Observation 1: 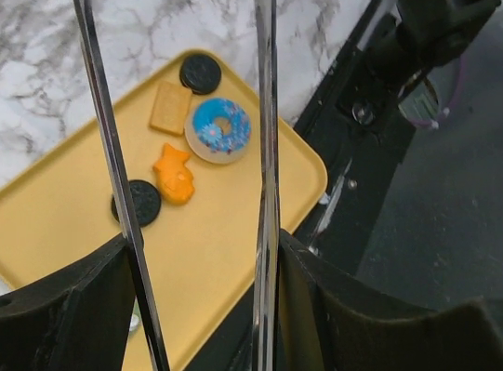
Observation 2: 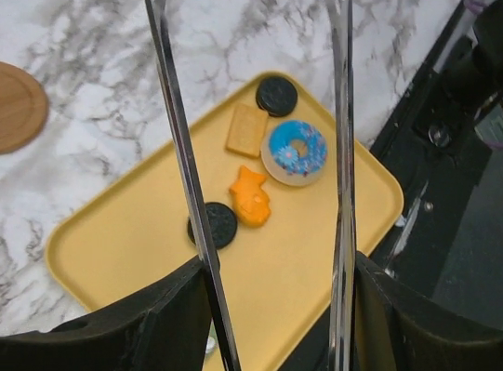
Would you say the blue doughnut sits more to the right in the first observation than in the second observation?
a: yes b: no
b
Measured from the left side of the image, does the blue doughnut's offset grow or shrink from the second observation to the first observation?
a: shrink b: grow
a
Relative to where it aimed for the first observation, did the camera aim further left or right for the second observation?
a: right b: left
b
